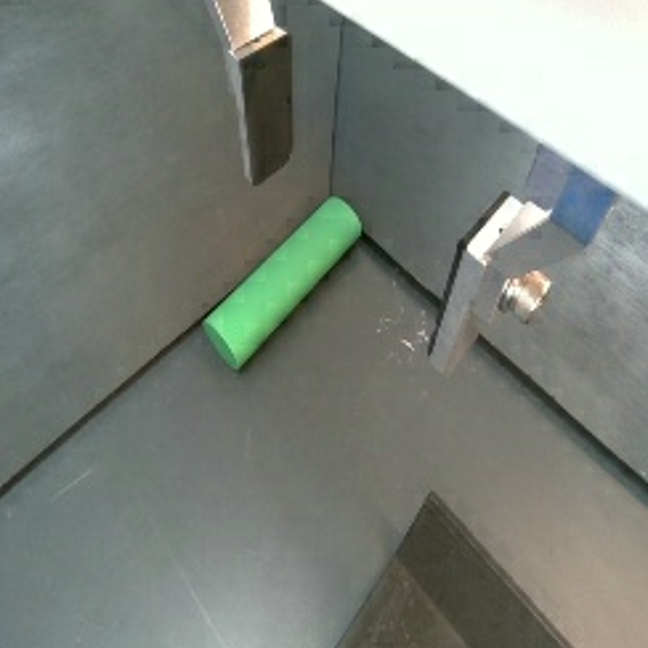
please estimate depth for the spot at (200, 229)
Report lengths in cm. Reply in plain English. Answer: Measured from the camera, the spot at (200, 229) is 34.6 centimeters away.
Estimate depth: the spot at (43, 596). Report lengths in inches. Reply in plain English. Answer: In camera coordinates, the spot at (43, 596) has a depth of 10.0 inches.
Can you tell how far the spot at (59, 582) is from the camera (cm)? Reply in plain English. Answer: The camera sees the spot at (59, 582) at a depth of 25.8 centimeters.
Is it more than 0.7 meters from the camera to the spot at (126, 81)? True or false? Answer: false
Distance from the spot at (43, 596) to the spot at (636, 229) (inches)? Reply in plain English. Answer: The spot at (636, 229) and the spot at (43, 596) sit about 17.0 inches from each other.
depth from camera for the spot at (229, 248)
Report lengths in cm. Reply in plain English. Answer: The camera sees the spot at (229, 248) at a depth of 36.0 centimeters.
